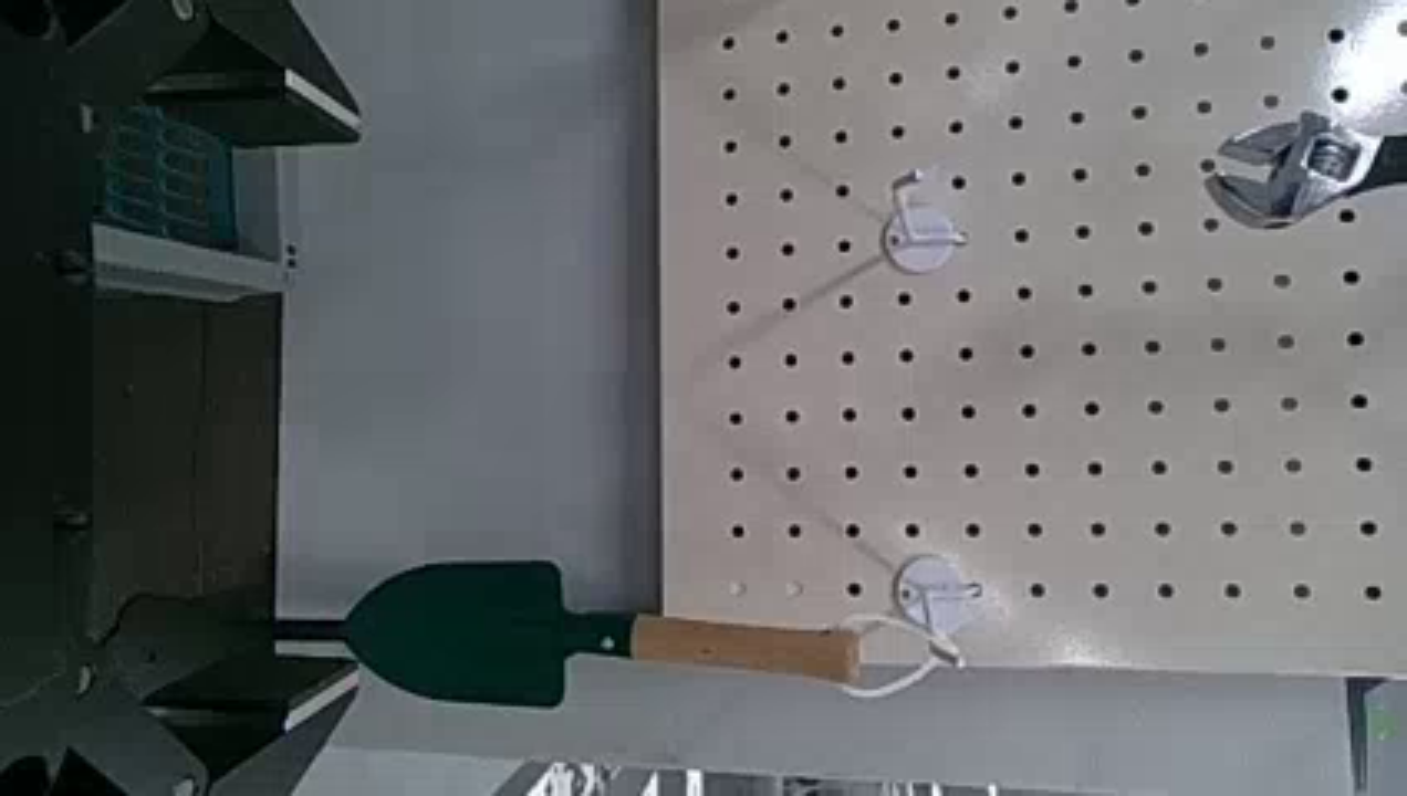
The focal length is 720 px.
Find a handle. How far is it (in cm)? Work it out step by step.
Pixel: (814, 655)
Edge pixels: (631, 641), (856, 657)
Apparent span = √((856 - 631)² + (657 - 641)²) = 226 px
Actual span ≈ 8.8 cm
Depth = focal length · actual span / apparent span = 720 · 8.8 / 226 = 28.0 cm
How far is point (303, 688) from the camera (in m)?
0.12
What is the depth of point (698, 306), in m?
0.38
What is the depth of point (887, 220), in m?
0.37
